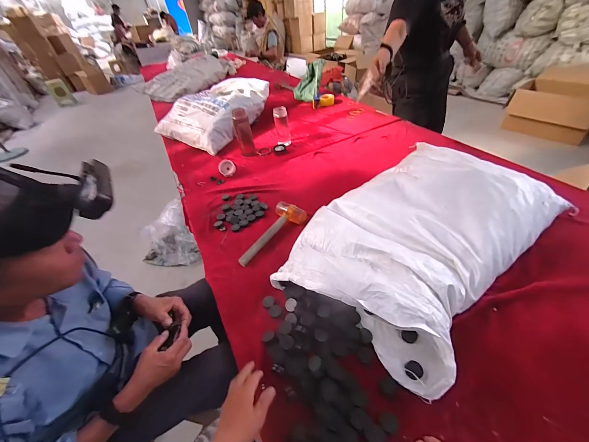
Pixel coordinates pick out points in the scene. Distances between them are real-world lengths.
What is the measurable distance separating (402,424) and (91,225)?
195.4cm

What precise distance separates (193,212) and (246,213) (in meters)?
0.236

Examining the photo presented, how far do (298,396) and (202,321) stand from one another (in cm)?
50.0

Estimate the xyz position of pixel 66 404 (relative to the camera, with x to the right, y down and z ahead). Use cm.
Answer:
(-47.4, 38.2, 52.2)

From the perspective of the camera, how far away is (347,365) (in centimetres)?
53.8

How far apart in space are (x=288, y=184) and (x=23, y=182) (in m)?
0.793

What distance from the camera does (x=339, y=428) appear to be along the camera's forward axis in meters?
0.475

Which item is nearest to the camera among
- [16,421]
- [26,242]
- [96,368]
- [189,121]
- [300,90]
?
[26,242]

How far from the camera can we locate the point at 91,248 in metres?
1.637

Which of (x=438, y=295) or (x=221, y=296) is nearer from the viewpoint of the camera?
(x=438, y=295)

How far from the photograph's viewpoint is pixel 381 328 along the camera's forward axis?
0.585 meters

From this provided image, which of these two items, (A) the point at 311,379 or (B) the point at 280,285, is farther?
(B) the point at 280,285

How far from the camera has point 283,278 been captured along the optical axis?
63.7cm

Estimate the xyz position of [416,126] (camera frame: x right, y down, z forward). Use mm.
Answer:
(637, -494, 1315)

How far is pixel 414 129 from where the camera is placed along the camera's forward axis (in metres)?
1.303

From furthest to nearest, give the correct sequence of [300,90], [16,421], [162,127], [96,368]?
[300,90]
[162,127]
[96,368]
[16,421]

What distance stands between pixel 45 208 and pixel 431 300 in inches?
26.79

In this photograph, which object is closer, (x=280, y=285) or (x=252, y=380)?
(x=252, y=380)

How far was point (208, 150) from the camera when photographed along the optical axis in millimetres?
1319

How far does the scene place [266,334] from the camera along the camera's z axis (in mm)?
598

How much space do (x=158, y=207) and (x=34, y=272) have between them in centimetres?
198.0

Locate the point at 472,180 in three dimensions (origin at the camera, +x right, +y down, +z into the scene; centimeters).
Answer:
(54.4, -12.4, 76.7)

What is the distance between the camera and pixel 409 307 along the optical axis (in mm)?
499
